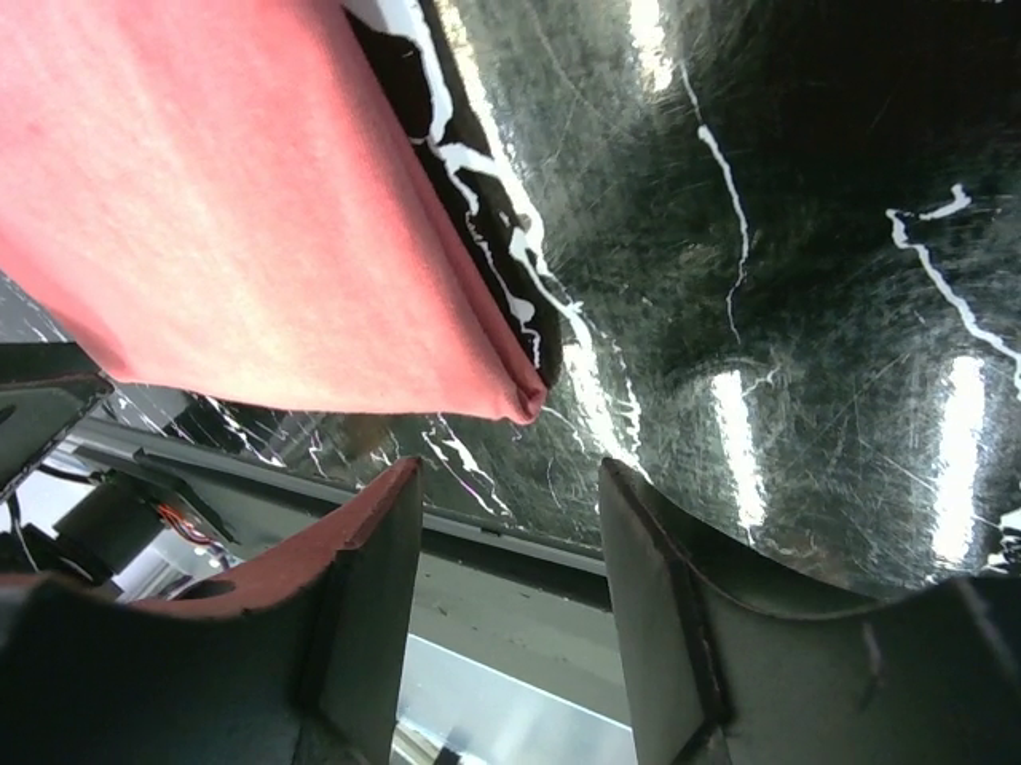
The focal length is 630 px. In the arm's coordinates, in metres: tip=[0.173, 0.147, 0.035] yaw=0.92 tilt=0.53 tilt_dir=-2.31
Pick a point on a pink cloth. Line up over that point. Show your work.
Pink cloth: pixel (220, 211)
Spot straight below the gripper: (563, 394)
Offset right in the image ≈ -0.083 m
Offset up in the image ≈ 0.043 m
Image right, in the arm's axes = (cos(yaw), sin(yaw)) = (cos(0.92), sin(0.92)) = (0.606, 0.796)
Image up, in the arm's axes = (-sin(yaw), cos(yaw)) = (-0.796, 0.606)
Move = offset right × image right + offset up × image up = -0.083 × (0.606, 0.796) + 0.043 × (-0.796, 0.606) = (-0.085, -0.040) m
Goal = tip + move = (0.173, 0.147) + (-0.085, -0.040) = (0.088, 0.107) m
Distance to move = √((-0.085)² + (-0.040)²) = 0.094 m
Already lined up (within 0.02 m)? 0.094 ≥ 0.02, so no
